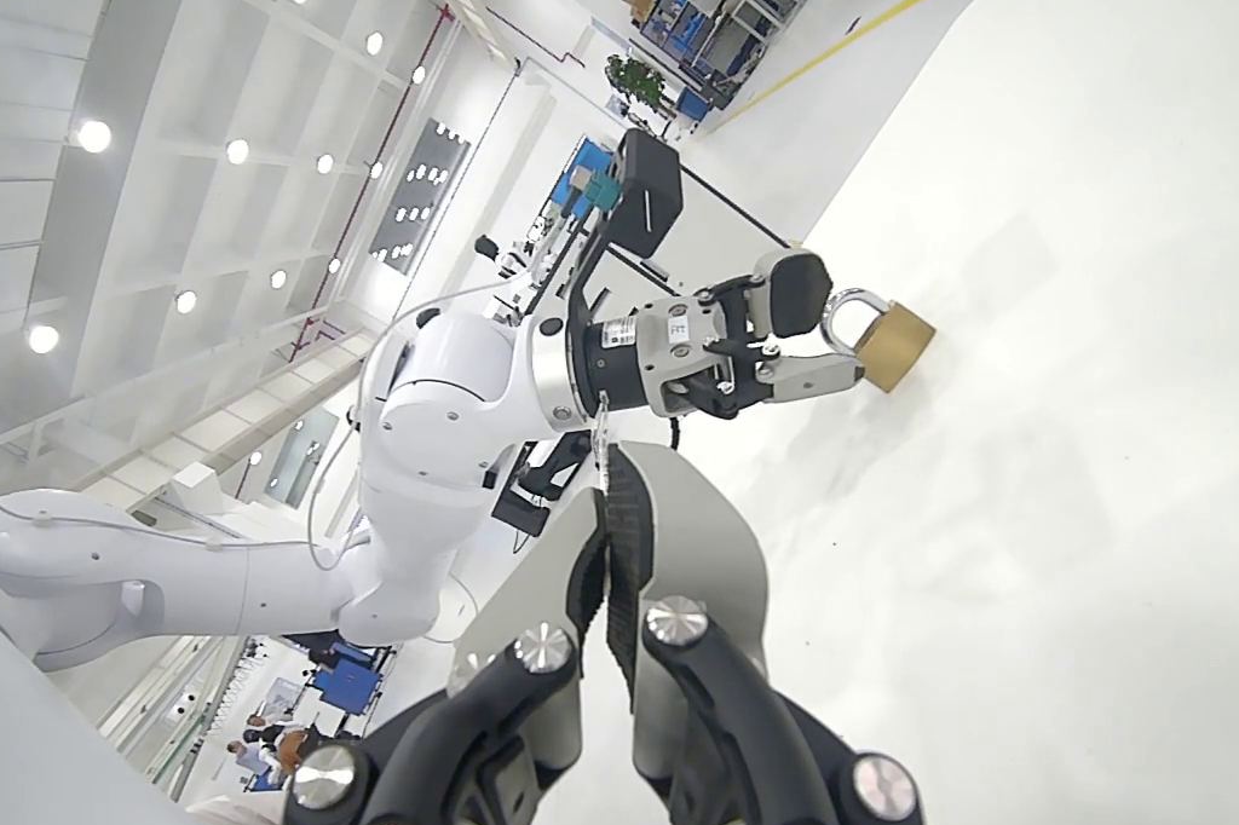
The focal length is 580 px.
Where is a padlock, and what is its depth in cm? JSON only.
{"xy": [895, 338], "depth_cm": 33.4}
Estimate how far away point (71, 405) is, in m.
3.70
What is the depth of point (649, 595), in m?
0.10
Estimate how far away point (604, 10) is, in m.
4.74
